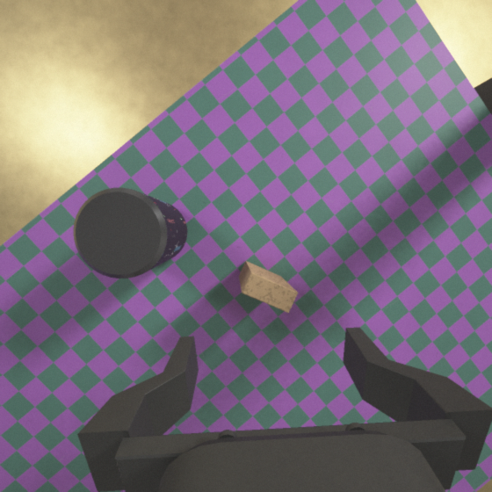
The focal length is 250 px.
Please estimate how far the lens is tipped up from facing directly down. 6°
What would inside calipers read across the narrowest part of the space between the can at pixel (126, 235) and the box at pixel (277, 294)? 7.7 cm
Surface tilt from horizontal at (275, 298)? 0°
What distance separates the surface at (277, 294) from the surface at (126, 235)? 14.2 cm
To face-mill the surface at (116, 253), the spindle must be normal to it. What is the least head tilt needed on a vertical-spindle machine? 0°
